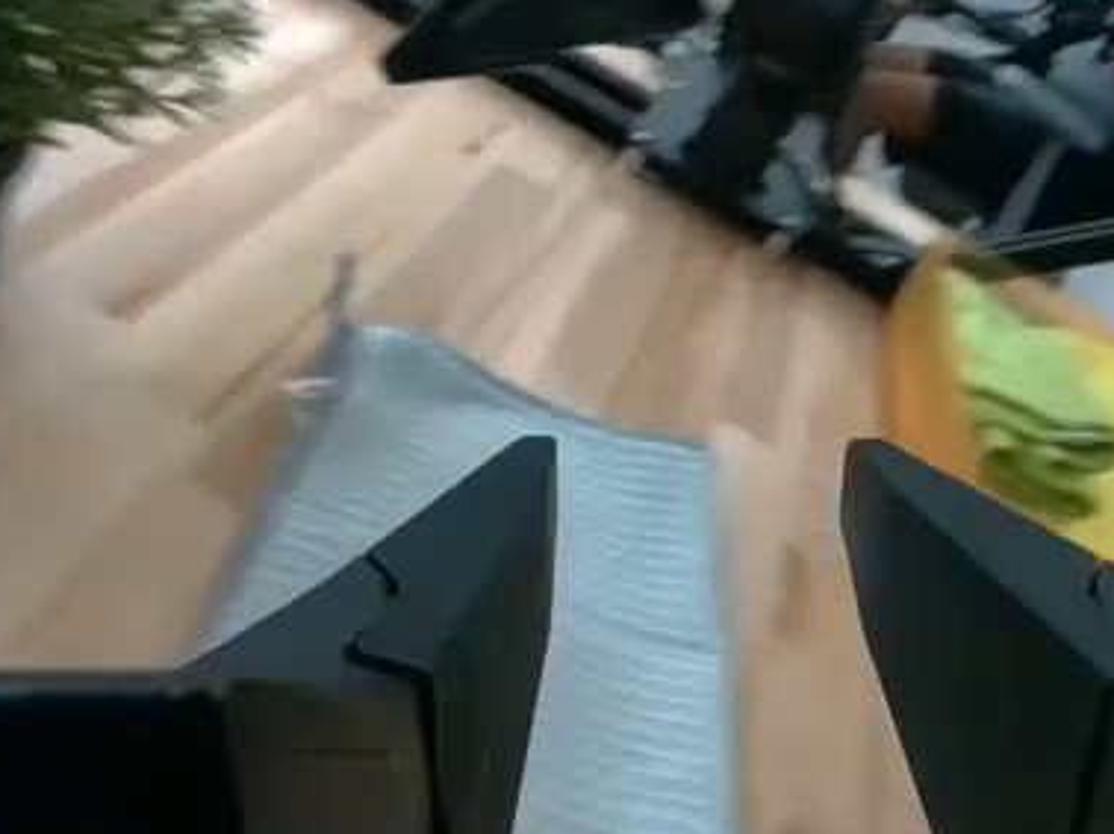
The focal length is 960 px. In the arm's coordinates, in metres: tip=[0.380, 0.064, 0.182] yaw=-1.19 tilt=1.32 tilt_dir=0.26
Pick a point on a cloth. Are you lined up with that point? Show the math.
Cloth: at (599, 576)
Going straight down, the gripper lands: below the picture
Offset right in the picture ≈ 0.070 m
Offset up in the picture ≈ 0.156 m
Picture right, in the arm's axes = (cos(yaw), sin(yaw)) = (cos(-1.19), sin(-1.19)) = (0.372, -0.928)
Picture up, in the arm's axes = (-sin(yaw), cos(yaw)) = (0.928, 0.372)
Move = offset right × picture right + offset up × picture up = 0.070 × (0.372, -0.928) + 0.156 × (0.928, 0.372) = (0.171, -0.007) m
Target = tip + move = (0.380, 0.064) + (0.171, -0.007) = (0.551, 0.057) m
Length of the move = √(0.171² + (-0.007)²) = 0.171 m
Lined up (within 0.02 m)? 0.171 ≥ 0.02, so no
